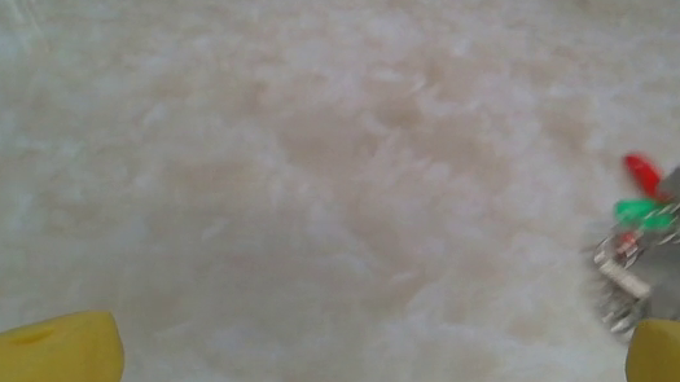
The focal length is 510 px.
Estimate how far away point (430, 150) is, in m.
0.372
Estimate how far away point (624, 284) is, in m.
0.321
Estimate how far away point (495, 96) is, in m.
0.416
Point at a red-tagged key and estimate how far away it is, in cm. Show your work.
Location: (640, 165)
Edges: (625, 155), (657, 187)
Span in pixels = sqrt((657 - 625)**2 + (187 - 155)**2) = 45 px
Real span ~ 3.2 cm
Depth = focal length * real span / span in pixels = 510 * 3.2 / 45 = 36.3 cm
